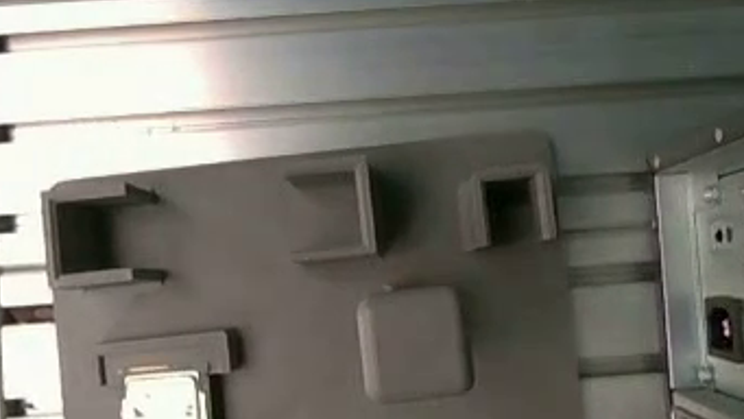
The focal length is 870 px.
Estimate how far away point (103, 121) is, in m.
0.377
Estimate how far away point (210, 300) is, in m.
0.367
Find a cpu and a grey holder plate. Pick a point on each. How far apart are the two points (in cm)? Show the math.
Cpu: at (164, 409), depth: about 35.2 cm
Grey holder plate: at (513, 413), depth: about 36.7 cm
Gap across the image: about 14.4 cm
Depth gap = 36.7 - 35.2 = 1.5 cm
Distance = sqrt(gap across the image^2 + depth gap^2) = sqrt(14.4^2 + 1.5^2) = 14.5 cm
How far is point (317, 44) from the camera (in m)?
0.380
